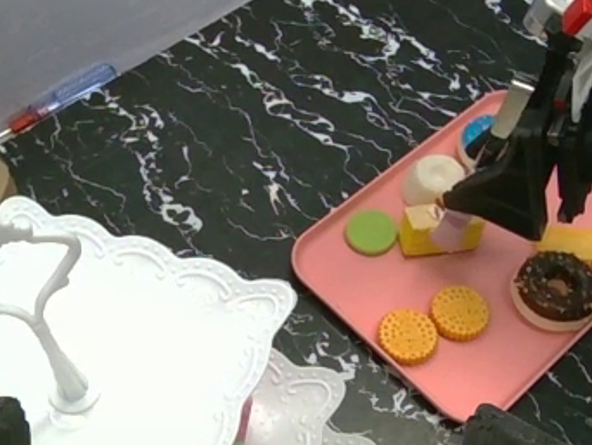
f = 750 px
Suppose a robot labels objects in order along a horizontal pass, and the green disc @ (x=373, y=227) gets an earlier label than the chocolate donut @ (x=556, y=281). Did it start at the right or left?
left
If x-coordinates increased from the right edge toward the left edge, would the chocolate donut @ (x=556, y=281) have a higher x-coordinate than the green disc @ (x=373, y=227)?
no
